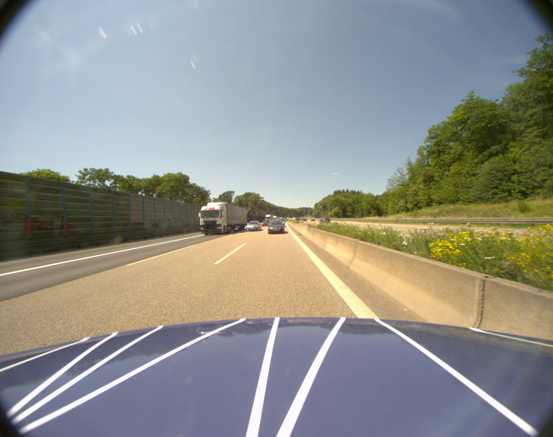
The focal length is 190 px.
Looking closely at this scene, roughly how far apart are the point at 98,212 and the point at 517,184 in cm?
4433

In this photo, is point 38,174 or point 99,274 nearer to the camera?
point 99,274

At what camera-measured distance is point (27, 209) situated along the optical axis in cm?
1204

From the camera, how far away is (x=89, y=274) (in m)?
6.85

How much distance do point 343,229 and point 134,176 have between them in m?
72.4

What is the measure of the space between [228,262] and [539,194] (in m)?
32.9

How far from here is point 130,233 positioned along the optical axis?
60.8ft

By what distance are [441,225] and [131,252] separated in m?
32.2

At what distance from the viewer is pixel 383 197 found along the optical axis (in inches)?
2888

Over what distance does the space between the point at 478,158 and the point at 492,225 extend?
55.3ft

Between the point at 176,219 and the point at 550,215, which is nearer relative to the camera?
the point at 550,215

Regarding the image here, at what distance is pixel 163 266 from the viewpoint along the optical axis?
7588 mm

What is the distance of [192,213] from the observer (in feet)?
112

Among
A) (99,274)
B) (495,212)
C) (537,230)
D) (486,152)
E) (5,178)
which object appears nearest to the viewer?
(99,274)

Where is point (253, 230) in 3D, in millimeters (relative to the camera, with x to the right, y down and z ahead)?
(-3525, 1529, 28831)

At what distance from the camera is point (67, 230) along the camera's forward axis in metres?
14.2

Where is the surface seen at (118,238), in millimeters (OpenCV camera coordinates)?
(-13831, 1585, 16877)

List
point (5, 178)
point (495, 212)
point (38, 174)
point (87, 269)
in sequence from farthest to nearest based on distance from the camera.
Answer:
point (38, 174) → point (495, 212) → point (5, 178) → point (87, 269)

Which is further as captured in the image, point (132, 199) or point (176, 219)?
point (176, 219)

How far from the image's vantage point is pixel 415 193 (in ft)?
131

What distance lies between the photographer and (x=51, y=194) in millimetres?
13414

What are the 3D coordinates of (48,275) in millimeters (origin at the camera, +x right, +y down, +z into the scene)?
(-8117, 1945, 6883)

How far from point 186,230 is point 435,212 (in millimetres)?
38592
